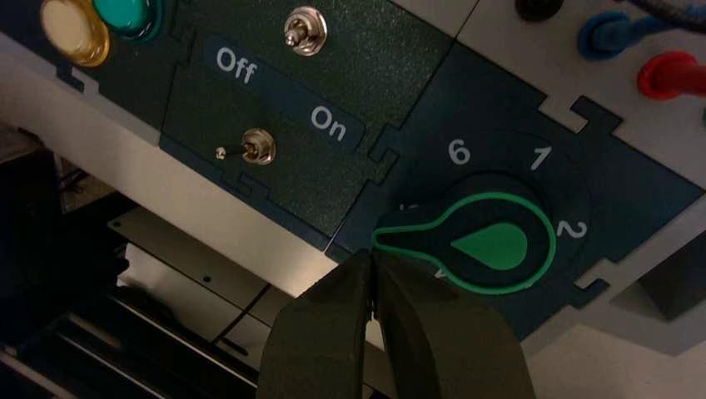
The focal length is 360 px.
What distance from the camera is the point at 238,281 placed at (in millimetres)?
473

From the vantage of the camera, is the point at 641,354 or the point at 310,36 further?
the point at 641,354

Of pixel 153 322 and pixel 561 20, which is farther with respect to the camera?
pixel 153 322

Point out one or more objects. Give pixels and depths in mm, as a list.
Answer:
- bright green teardrop-shaped knob [487,244]: 126 mm

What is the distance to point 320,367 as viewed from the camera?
6.9 cm

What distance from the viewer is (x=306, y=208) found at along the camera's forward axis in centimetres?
16.7

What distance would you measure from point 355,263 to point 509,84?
3.21 inches

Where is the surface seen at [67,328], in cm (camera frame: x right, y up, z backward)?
(-26.1, -11.9, -32.6)

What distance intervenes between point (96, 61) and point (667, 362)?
389 millimetres

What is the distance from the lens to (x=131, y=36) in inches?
5.96

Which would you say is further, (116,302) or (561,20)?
(116,302)

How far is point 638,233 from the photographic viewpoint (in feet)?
0.425

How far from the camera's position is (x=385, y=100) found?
13.6 centimetres

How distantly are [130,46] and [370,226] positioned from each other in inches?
5.34

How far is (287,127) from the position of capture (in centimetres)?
15.3

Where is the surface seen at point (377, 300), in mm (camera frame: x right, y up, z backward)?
(11, -36, -127)

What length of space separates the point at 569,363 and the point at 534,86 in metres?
0.240

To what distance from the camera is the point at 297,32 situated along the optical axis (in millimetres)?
131
